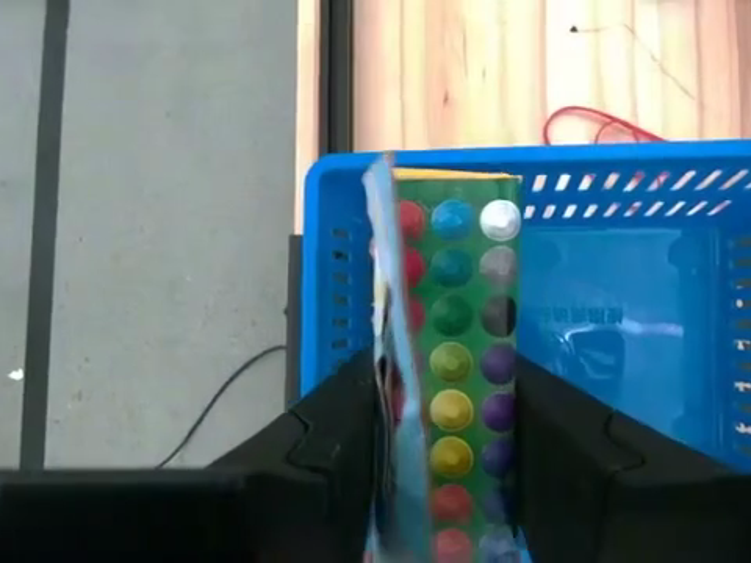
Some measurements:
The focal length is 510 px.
- From the wrist cam's point of view, where is the blue basket at (x=671, y=263) relative to the gripper's aim, horizontally and vertically? Report lengths in metres. Round it. Number only. Positive means right and down.
= (0.09, 0.00)
- What is the remaining forward travel for the fingers to reach the blue basket at (x=671, y=263)? Report lengths in metres. Round it. Number only.
= 0.08
